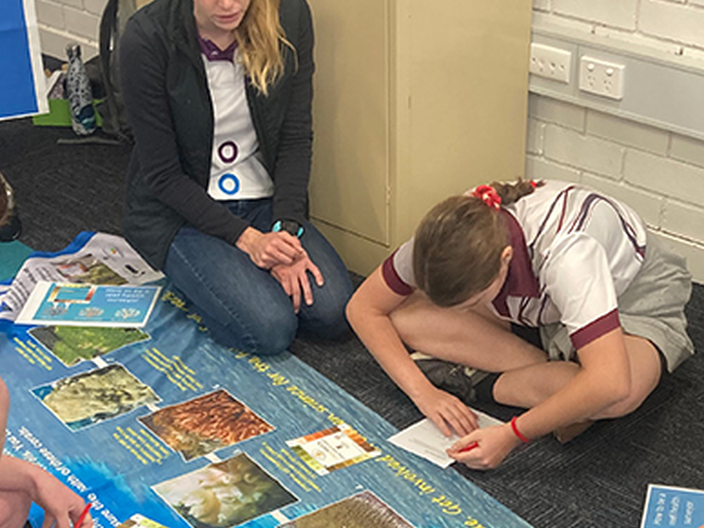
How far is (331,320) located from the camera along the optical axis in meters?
2.89

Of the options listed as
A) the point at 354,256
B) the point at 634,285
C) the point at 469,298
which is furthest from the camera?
the point at 354,256

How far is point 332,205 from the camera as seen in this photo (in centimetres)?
327

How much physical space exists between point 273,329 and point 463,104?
2.68 feet

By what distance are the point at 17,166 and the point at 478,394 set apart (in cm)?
209

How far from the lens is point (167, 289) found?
3134 millimetres

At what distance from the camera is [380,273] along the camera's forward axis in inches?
104

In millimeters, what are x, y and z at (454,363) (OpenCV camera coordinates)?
(235, 229, 2653)

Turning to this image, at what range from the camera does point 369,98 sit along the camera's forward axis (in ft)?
9.87

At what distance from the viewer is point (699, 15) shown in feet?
9.57

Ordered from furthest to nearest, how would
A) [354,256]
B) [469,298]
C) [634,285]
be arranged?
1. [354,256]
2. [634,285]
3. [469,298]

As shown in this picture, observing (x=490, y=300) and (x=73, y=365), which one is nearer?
(x=490, y=300)

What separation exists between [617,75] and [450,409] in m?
1.11

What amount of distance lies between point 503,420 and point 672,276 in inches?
19.9

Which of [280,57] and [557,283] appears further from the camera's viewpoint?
[280,57]

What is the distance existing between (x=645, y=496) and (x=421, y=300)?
685 mm

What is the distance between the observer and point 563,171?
3.37 m

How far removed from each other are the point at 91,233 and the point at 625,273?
1658 millimetres

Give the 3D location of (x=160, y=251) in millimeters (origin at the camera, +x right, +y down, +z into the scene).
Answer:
(-496, -32, 3003)

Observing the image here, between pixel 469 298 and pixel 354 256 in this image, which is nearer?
pixel 469 298

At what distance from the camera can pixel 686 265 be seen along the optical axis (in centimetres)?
290

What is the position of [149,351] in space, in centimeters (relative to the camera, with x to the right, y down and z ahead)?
(-50, 22, 285)

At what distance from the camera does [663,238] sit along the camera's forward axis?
3.22 meters
